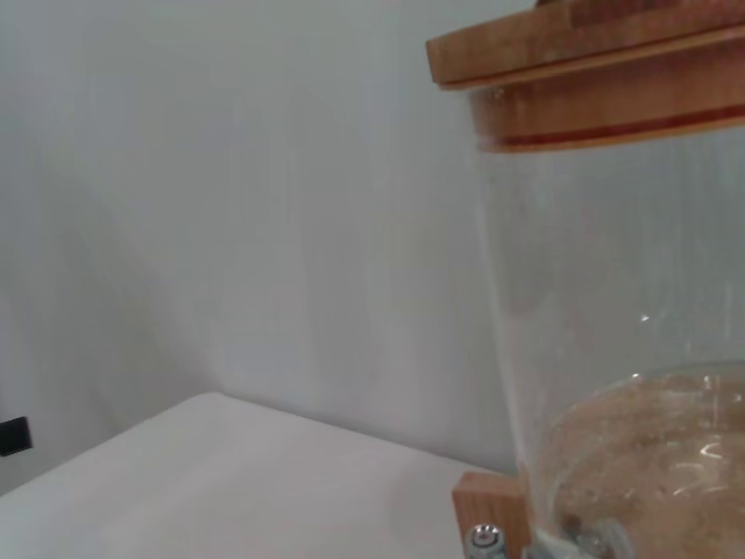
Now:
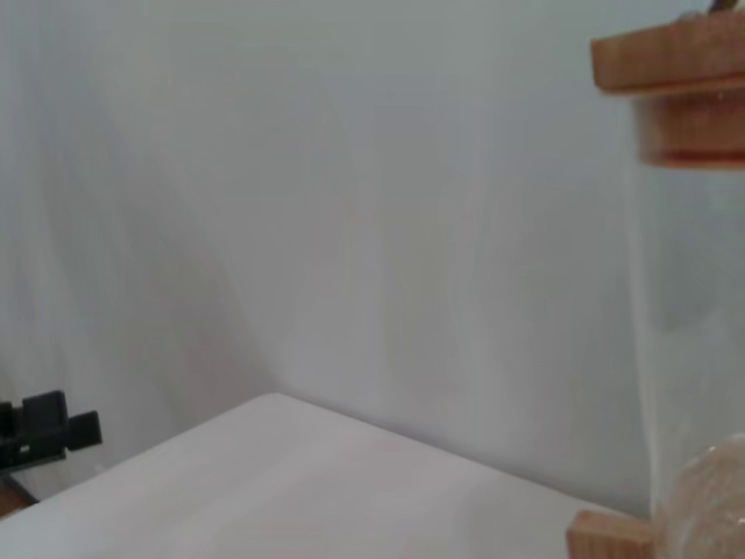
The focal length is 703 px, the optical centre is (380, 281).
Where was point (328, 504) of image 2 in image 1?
[258, 496]
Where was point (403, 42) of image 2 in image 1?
[306, 42]
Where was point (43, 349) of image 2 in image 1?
out of view
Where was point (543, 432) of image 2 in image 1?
[460, 412]
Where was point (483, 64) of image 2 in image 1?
[382, 62]
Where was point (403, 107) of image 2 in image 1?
[311, 105]
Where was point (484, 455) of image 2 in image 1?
[409, 439]
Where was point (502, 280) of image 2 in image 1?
[414, 268]
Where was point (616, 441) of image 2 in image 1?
[525, 415]
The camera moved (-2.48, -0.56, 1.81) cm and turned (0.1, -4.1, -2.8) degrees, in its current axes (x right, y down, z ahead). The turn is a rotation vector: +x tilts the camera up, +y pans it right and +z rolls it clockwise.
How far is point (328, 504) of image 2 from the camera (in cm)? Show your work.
Same point in image 1: (258, 496)
Lens distortion: small
Without the rotation = (258, 496) rotated by (-0.1, 4.1, 2.8) degrees = (299, 490)
Shift in x = 299 - 328 = -29 px
Pixels from centre = 299 - 380 = -81 px
Depth = (focal length * move right - pixels from centre * move ahead) / shift = (703 * (-2.48) - (-81) * 1.81) / (-29) = (-1743.44 - (-146.61)) / (-29) = -1596.83 / (-29) = 55.1 cm
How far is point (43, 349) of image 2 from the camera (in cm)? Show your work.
Same point in image 1: out of view, so can't triangulate
Depth ≈ 122.0 cm
